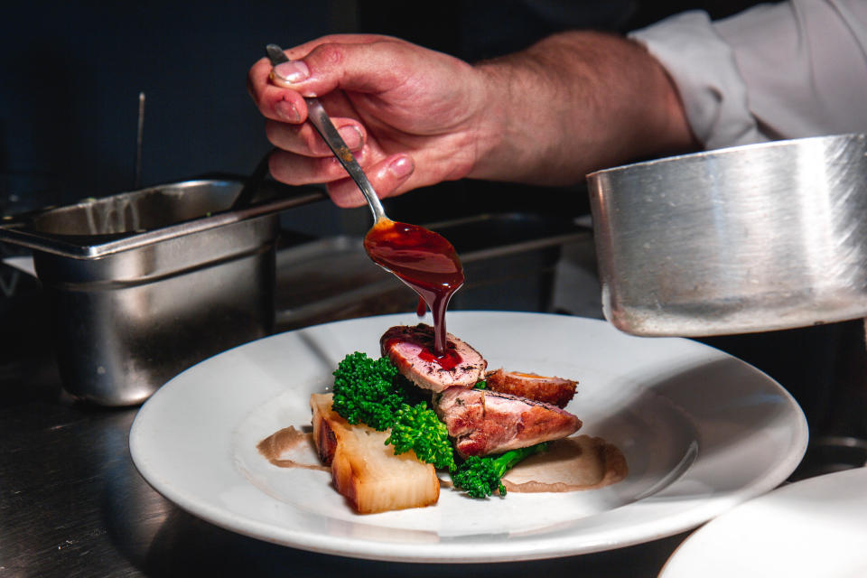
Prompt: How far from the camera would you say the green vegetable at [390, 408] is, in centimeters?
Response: roughly 54.6 centimetres

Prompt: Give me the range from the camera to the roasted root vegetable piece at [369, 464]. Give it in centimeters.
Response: roughly 50.8 centimetres

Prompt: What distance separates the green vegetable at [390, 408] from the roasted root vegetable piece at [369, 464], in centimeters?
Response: roughly 4.4 centimetres

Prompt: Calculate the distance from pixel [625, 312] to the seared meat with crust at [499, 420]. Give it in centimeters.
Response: roughly 11.5 centimetres

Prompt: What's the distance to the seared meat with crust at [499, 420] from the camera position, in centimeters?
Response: roughly 53.5 centimetres

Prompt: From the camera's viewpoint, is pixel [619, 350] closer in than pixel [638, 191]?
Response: no

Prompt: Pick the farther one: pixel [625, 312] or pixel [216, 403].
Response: pixel [216, 403]

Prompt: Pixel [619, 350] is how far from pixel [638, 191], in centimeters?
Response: roughly 21.2 centimetres

